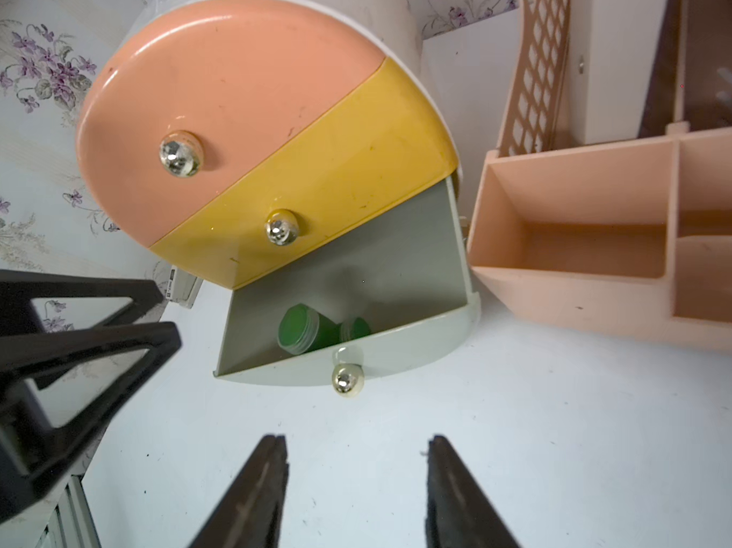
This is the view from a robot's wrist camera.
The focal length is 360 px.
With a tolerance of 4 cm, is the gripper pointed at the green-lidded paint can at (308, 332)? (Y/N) N.
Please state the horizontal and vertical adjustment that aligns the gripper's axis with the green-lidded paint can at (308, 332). Move 2.7 cm to the left and 6.7 cm down.
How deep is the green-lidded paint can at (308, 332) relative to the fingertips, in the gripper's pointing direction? Close to 13.0 cm.
